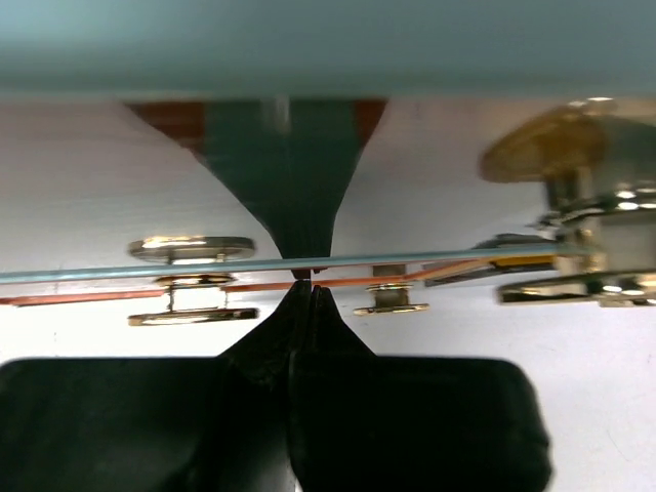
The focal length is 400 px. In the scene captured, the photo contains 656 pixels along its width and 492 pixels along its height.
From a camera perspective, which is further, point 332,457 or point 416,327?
point 416,327

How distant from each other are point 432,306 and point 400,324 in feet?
0.08

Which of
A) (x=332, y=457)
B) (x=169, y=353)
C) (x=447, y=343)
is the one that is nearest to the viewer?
(x=332, y=457)

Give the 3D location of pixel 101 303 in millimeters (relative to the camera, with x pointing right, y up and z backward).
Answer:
(-136, -32, -240)

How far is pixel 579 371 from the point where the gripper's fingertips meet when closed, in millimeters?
218

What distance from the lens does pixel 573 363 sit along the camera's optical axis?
10.45 inches

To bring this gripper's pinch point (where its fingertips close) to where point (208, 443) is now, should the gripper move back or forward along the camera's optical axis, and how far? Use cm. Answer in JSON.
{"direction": "back", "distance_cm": 11.6}

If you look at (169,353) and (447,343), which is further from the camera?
(447,343)

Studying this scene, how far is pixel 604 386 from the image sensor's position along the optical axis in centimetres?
26.5

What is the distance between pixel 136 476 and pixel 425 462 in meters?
0.02

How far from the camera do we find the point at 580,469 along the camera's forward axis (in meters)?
0.25

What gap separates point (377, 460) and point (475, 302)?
25.5 cm

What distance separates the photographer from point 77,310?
0.24 meters

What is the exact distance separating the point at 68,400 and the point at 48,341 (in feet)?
0.82

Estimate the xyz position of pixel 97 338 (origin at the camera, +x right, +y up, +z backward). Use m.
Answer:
(-0.136, -0.053, -0.236)

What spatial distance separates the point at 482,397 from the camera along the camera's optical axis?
0.03 m

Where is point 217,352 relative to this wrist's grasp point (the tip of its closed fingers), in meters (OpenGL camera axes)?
(-0.060, -0.045, -0.092)

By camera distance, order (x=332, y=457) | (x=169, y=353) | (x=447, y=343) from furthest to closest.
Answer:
(x=447, y=343)
(x=169, y=353)
(x=332, y=457)

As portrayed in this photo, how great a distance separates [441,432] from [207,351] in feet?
0.76

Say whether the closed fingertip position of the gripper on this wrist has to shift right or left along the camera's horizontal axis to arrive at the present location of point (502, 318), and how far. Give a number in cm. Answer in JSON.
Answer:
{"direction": "right", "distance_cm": 12.2}

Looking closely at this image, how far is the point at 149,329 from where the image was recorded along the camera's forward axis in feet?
0.79

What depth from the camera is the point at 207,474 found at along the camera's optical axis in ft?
0.11

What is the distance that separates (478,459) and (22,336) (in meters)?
0.28

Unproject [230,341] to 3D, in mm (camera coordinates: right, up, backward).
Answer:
(-59, -55, -243)

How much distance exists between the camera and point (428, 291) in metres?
0.26

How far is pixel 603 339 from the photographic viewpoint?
271 millimetres

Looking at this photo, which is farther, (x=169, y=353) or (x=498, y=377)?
(x=169, y=353)
